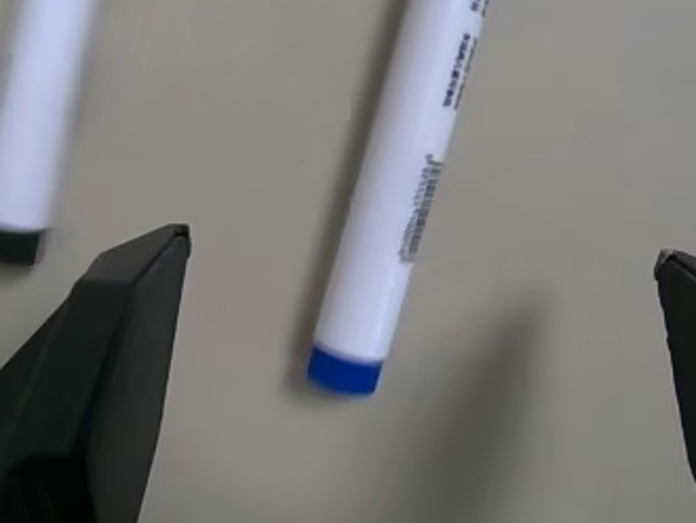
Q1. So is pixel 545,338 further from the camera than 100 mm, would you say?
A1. yep

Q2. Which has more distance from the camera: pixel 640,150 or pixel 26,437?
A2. pixel 640,150

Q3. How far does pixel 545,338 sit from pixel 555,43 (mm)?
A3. 63

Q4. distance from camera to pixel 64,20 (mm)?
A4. 178

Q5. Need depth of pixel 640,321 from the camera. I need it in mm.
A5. 177

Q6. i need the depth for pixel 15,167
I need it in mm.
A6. 183

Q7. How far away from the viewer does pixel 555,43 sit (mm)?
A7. 173

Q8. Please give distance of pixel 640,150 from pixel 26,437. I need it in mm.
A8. 138

